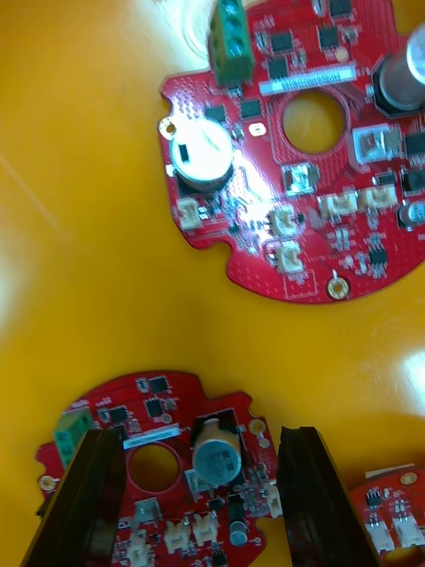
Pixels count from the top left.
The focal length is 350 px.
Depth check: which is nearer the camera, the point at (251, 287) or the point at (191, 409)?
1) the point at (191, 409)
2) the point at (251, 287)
2
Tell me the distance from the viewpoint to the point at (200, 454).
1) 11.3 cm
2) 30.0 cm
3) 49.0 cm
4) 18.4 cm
1
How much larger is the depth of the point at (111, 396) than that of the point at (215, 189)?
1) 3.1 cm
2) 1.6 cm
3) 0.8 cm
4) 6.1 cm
1
